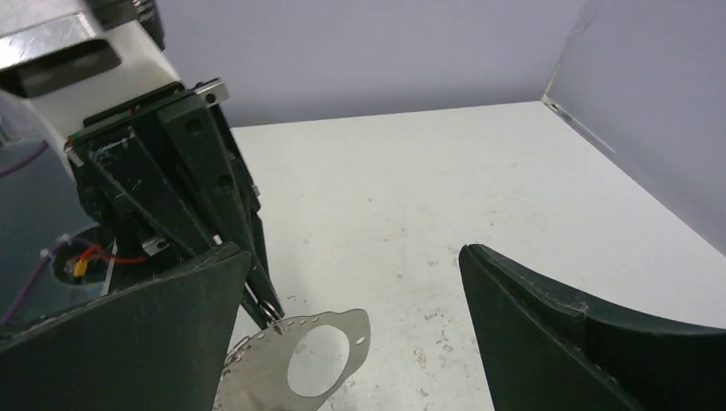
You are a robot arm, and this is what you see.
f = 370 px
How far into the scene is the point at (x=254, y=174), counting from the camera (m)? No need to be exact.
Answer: 0.57
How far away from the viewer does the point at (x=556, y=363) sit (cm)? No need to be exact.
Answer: 8
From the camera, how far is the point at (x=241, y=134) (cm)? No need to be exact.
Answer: 65
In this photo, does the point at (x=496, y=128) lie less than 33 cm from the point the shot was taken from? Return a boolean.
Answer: false
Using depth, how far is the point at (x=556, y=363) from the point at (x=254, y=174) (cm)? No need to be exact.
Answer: 54
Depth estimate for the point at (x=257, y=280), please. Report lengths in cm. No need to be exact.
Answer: 20
